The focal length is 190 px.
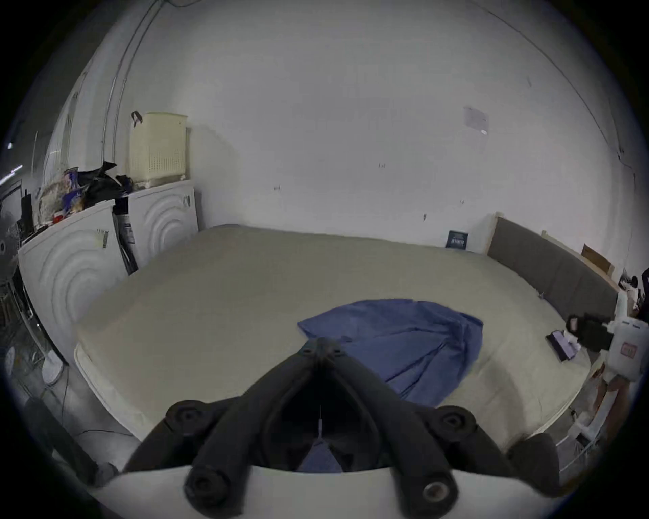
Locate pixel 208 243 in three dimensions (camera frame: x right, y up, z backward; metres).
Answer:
(-0.635, 0.092, -0.916)

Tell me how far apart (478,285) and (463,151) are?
891 mm

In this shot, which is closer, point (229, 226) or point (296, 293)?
point (296, 293)

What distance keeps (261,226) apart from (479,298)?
1314mm

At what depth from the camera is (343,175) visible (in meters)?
1.086

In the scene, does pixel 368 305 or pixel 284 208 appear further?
pixel 284 208

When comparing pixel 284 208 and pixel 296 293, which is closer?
pixel 296 293

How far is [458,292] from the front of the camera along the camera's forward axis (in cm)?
65.5

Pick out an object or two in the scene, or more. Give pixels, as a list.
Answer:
- cream basket (158,148)

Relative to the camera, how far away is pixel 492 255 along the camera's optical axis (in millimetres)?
1026

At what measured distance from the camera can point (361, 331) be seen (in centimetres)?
43.5

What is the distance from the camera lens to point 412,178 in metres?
1.048

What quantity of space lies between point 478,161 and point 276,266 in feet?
4.755

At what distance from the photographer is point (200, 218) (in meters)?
1.284

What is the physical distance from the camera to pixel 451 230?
45.22 inches

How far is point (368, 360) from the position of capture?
361mm

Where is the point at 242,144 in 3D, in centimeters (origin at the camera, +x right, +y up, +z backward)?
(-54.6, 76.7, -104.1)

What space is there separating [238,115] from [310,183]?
71.5 cm
